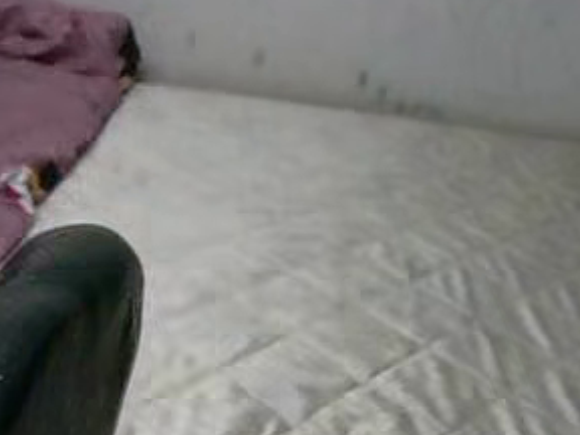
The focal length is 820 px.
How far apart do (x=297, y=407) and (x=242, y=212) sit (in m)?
0.384

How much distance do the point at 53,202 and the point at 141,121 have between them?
0.312 metres

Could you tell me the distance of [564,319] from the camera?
0.916 m

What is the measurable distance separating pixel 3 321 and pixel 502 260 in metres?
0.997

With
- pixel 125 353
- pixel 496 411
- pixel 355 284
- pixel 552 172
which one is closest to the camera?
pixel 125 353

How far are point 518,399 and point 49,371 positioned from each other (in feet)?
2.471

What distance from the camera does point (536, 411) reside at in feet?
2.479

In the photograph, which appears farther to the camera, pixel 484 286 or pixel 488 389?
pixel 484 286

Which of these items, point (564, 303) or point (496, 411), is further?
point (564, 303)

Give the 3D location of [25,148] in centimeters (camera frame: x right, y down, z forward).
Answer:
(-33.5, -8.8, 107.3)

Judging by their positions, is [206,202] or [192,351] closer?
[192,351]

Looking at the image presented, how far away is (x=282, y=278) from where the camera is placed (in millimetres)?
922

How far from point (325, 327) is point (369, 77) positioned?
2.435ft

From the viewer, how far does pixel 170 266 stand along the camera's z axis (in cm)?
91.8

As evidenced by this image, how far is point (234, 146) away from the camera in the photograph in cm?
125.5

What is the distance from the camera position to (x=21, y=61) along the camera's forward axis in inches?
52.80

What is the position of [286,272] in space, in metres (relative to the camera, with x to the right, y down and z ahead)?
(-0.002, 0.063, 0.937)

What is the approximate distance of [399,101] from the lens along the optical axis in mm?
1502

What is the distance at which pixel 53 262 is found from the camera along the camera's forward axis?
0.089 meters

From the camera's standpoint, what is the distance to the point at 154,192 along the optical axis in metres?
1.079

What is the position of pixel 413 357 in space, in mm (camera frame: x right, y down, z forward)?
(125, 141, 815)

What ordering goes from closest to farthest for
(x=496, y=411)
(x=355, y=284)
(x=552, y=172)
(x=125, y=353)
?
(x=125, y=353) → (x=496, y=411) → (x=355, y=284) → (x=552, y=172)
